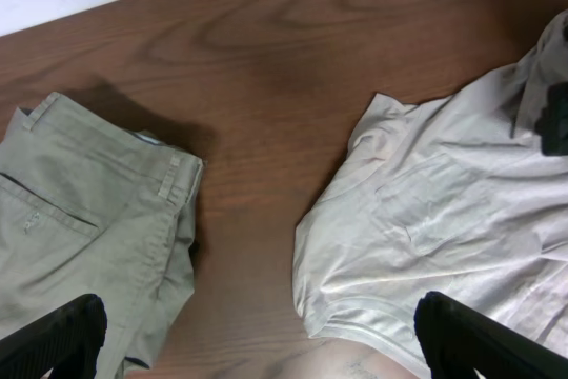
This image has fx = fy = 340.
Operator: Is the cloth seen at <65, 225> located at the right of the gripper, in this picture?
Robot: Nope
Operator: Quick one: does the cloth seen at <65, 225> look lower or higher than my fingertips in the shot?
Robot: Higher.
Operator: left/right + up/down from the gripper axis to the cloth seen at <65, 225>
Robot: Left by 19.4 centimetres and down by 10.9 centimetres.
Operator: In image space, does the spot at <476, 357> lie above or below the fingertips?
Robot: Below.
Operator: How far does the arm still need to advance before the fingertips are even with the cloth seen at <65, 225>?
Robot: Approximately 21.6 centimetres.
